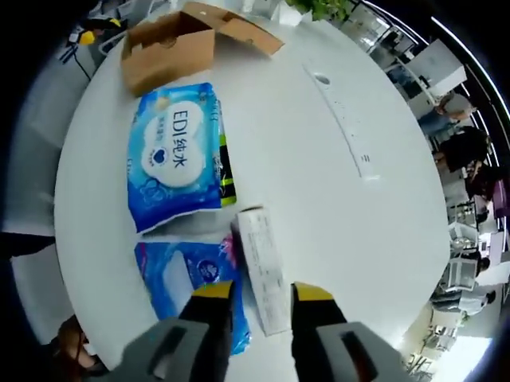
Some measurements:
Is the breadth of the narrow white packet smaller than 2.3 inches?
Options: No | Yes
Yes
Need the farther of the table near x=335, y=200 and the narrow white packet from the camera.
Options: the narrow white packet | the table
the table
